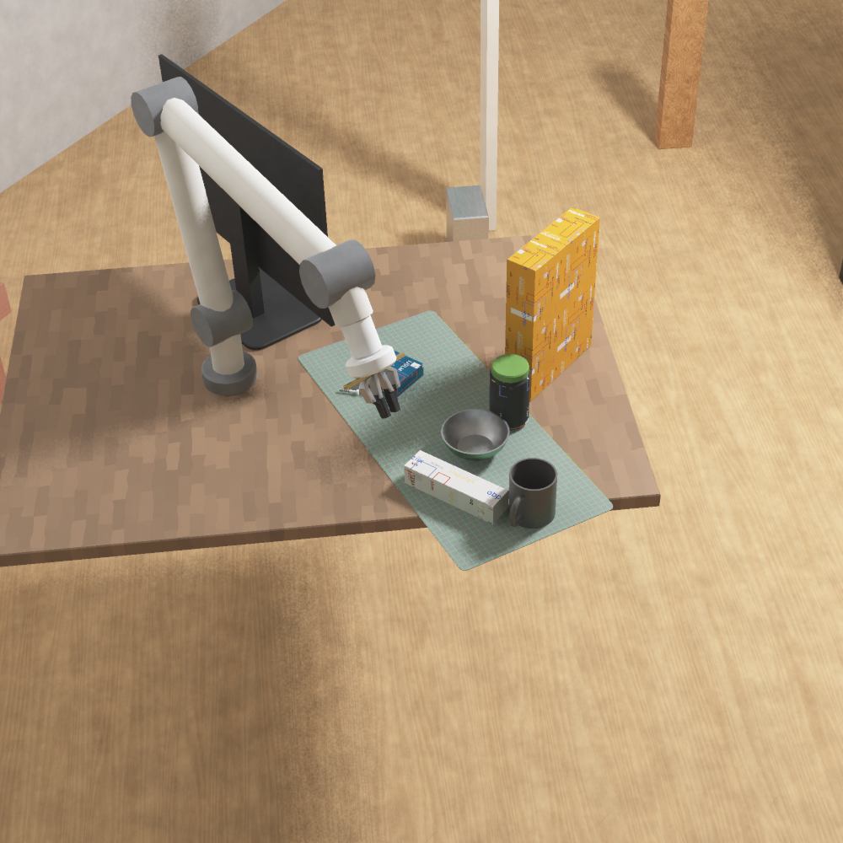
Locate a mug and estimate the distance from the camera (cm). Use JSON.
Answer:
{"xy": [532, 493], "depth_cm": 226.6}

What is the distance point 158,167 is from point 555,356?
255.5 centimetres

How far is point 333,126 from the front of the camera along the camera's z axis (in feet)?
16.148

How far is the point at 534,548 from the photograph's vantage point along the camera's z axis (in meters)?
3.408

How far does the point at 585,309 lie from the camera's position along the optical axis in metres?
2.588

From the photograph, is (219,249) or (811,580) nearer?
(219,249)

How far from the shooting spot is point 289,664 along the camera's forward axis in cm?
316.1

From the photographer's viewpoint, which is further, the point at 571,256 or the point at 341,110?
the point at 341,110

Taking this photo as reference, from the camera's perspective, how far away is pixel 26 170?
15.497ft

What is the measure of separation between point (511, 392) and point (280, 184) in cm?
53.4

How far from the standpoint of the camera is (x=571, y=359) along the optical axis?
2.624 metres

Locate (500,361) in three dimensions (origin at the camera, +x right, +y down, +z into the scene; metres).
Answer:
(0.134, -0.103, 2.447)

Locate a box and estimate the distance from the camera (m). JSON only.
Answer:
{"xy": [552, 297], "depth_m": 2.460}

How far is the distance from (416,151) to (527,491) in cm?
272.3

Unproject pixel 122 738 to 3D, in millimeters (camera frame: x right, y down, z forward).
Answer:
(-629, 668, 3022)

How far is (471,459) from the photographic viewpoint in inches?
94.89

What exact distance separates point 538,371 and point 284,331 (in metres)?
0.504

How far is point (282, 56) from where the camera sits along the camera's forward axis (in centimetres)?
531.7

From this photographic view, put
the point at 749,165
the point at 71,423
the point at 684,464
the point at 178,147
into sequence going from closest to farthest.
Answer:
1. the point at 178,147
2. the point at 71,423
3. the point at 684,464
4. the point at 749,165
